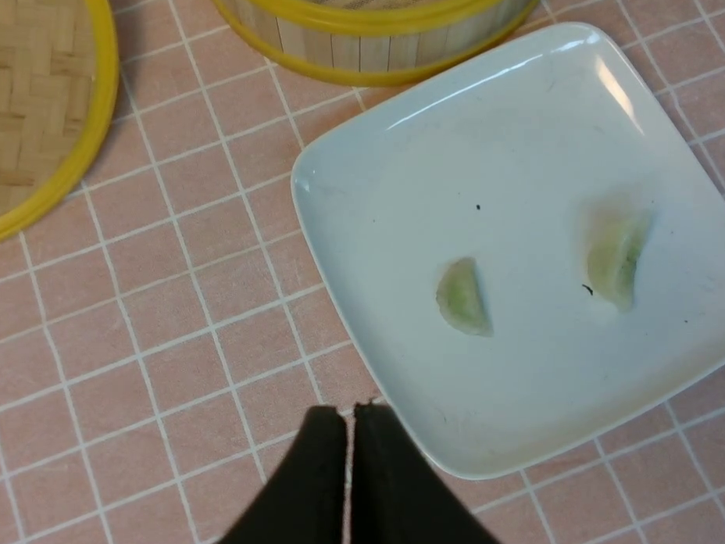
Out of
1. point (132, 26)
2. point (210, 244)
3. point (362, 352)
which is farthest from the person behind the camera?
point (132, 26)

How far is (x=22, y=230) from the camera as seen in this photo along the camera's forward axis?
449 millimetres

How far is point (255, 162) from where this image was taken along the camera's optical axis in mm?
462

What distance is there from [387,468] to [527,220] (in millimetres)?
373

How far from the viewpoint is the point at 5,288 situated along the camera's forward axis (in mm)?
440

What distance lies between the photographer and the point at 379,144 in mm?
455

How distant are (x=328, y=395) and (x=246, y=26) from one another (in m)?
0.244

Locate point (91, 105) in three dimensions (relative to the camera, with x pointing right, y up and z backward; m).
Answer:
(-0.175, 0.107, -0.452)

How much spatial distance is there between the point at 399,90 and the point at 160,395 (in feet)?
0.823

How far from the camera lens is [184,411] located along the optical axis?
16.61 inches

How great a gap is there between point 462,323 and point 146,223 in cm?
21.1

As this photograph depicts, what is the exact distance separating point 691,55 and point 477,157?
0.161m

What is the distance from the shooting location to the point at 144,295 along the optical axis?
43.9cm

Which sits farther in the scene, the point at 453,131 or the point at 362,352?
the point at 453,131

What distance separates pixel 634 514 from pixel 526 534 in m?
0.063

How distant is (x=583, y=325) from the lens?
0.431 m

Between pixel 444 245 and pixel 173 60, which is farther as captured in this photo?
pixel 173 60

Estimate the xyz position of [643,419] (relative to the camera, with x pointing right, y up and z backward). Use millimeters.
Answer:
(164, -87, -422)

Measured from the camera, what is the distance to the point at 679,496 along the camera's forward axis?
0.411m

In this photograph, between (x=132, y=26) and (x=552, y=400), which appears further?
(x=132, y=26)

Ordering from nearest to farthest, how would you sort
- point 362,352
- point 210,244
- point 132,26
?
point 362,352, point 210,244, point 132,26

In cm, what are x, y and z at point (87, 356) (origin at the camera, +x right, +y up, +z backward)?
(-16.9, -5.2, -42.9)

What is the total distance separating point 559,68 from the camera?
468 millimetres
